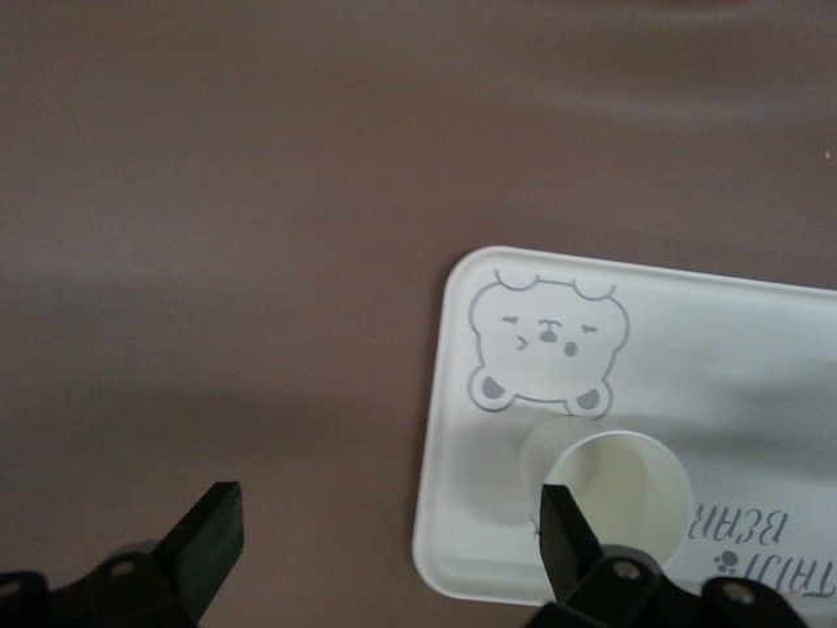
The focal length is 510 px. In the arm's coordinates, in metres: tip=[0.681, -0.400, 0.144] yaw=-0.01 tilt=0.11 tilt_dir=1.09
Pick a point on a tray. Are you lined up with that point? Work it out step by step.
Tray: at (680, 340)
Going straight down, the gripper lands at: (395, 420)
Offset right in the picture ≈ 0.185 m
Offset up in the picture ≈ 0.046 m
Picture right, in the arm's axes = (cos(yaw), sin(yaw)) = (cos(-0.01), sin(-0.01)) = (1.000, -0.010)
Picture up, in the arm's axes = (-sin(yaw), cos(yaw)) = (0.010, 1.000)
Move = offset right × picture right + offset up × picture up = 0.185 × (1.000, -0.010) + 0.046 × (0.010, 1.000) = (0.185, 0.044) m
Target = tip + move = (0.681, -0.400) + (0.185, 0.044) = (0.866, -0.356) m
Length of the move = √(0.185² + 0.044²) = 0.190 m
Lined up (within 0.02 m)? 0.190 ≥ 0.02, so no
